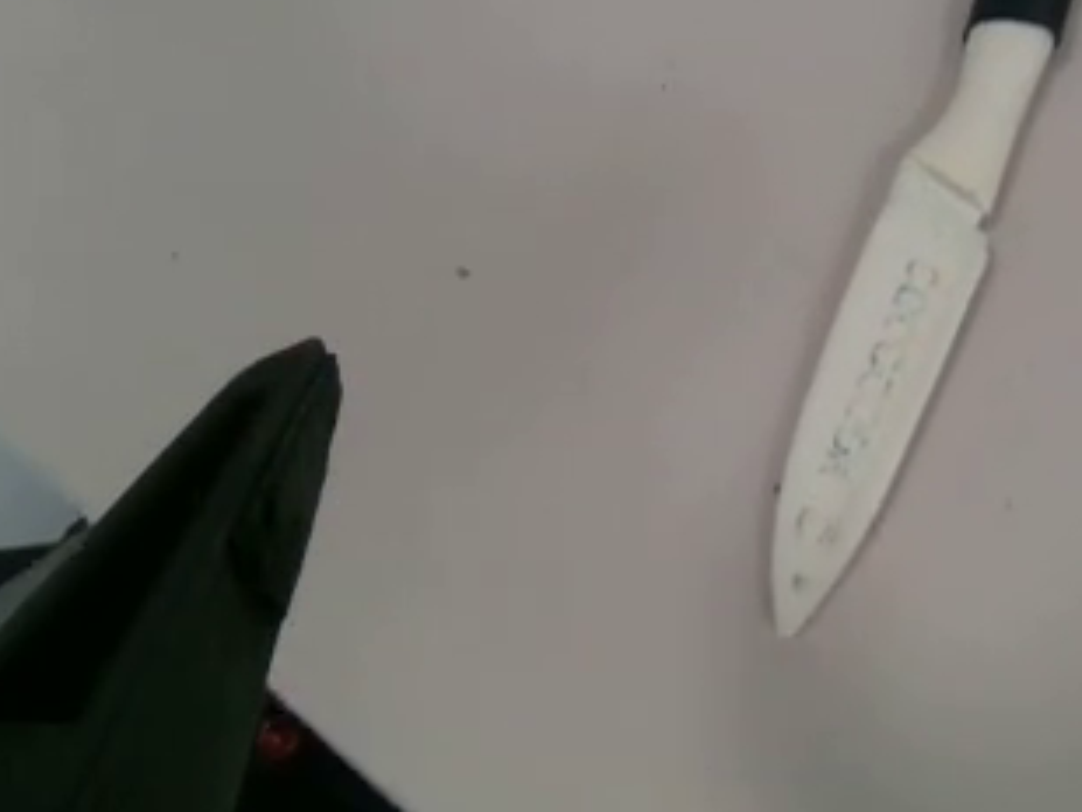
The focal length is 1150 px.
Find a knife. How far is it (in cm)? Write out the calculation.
Pixel: (919, 271)
Edge pixels: (878, 219), (985, 263)
Size in pixels = √((985 - 878)² + (263 - 219)²) = 116 px
Real size ≈ 2.6 cm
Distance from the camera = focal length · real size / size in pixels = 1150 · 2.6 / 116 = 25.8 cm
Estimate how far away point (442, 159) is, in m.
0.265
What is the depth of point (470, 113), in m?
0.266
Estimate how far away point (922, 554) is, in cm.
24.6
